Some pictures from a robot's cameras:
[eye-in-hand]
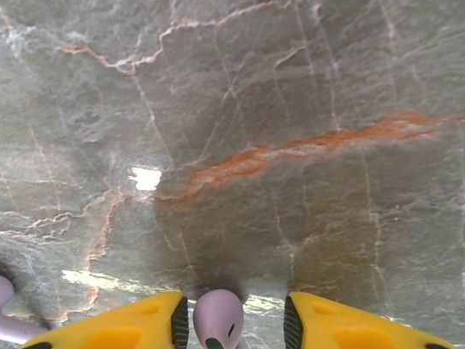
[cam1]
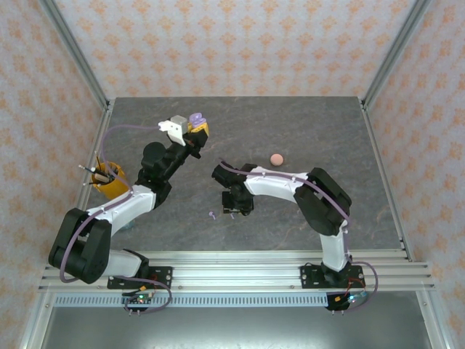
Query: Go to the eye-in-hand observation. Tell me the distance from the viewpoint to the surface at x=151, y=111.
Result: 2.9in, roughly.
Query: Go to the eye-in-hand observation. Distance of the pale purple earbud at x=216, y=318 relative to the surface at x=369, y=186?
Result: ~1.8in
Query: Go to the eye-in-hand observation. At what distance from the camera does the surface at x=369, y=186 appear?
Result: Somewhere near 2.9in.
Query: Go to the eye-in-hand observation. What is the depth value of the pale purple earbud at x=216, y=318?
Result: Approximately 3.1in.
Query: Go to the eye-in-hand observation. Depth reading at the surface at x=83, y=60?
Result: Around 2.9in.
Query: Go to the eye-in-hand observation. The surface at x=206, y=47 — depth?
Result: That's 2.6in.
